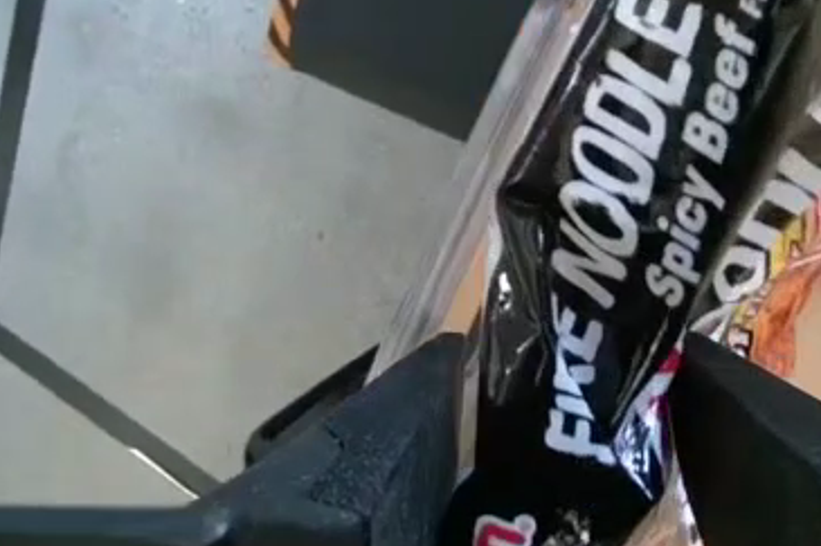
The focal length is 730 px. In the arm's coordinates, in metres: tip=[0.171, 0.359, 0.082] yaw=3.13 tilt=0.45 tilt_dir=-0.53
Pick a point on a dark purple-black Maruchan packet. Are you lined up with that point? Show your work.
Dark purple-black Maruchan packet: pixel (691, 113)
Where the gripper would land: (561, 359)
Gap right in the picture ≈ 0.022 m
Gap up in the picture ≈ 0.035 m
Picture right, in the arm's axes = (cos(yaw), sin(yaw)) = (cos(3.13), sin(3.13)) = (-1.000, 0.012)
Picture up, in the arm's axes = (-sin(yaw), cos(yaw)) = (-0.012, -1.000)
Move = gap right × picture right + gap up × picture up = 0.022 × (-1.000, 0.012) + 0.035 × (-0.012, -1.000) = (-0.022, -0.035) m
Target = tip + move = (0.171, 0.359) + (-0.022, -0.035) = (0.149, 0.324) m
Distance to move = √((-0.022)² + (-0.035)²) = 0.041 m
Lined up (within 0.02 m)? 0.041 ≥ 0.02, so no
